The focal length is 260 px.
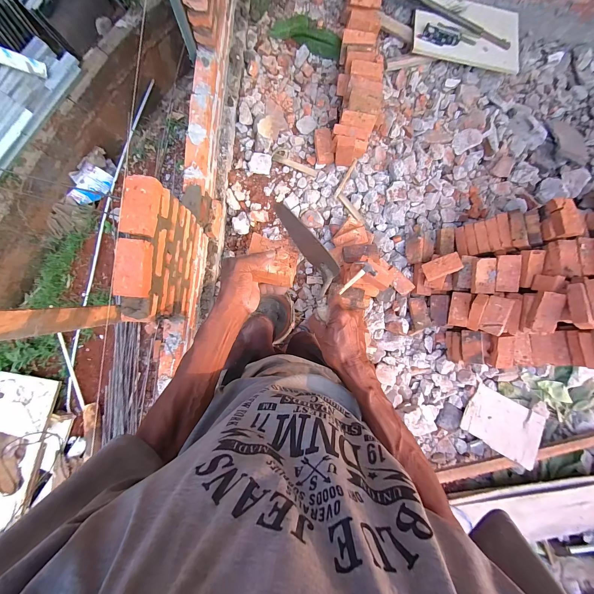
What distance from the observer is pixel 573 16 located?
1.28 m

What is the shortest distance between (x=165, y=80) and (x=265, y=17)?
4.133 ft

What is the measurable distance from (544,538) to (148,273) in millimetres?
2140

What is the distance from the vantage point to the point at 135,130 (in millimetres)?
2001

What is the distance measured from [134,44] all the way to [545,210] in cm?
261.4

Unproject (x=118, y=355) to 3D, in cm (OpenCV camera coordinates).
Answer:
(-113.6, 36.9, 165.4)

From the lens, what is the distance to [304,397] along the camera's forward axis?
1.105 ft

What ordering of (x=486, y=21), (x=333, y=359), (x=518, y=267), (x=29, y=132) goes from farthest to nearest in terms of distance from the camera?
1. (x=29, y=132)
2. (x=486, y=21)
3. (x=518, y=267)
4. (x=333, y=359)

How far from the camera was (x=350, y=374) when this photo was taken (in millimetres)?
382

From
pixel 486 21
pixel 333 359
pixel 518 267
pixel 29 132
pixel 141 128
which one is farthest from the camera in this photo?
pixel 141 128

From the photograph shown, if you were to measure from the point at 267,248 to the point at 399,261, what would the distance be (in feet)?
3.47

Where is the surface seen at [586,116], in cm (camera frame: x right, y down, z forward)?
(152.5, -95.3, 137.0)

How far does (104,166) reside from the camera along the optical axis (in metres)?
2.10

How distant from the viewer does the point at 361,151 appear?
4.067 ft

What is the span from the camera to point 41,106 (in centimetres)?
163.3

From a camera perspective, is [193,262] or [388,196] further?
[388,196]

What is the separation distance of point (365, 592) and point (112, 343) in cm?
193.8

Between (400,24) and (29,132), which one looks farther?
(29,132)

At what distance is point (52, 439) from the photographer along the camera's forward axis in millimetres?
1634

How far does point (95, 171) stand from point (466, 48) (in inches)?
100.41

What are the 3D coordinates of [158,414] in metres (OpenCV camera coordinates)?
(-0.179, 0.152, 0.336)

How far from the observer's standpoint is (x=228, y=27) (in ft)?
3.83

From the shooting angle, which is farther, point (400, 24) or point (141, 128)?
point (141, 128)
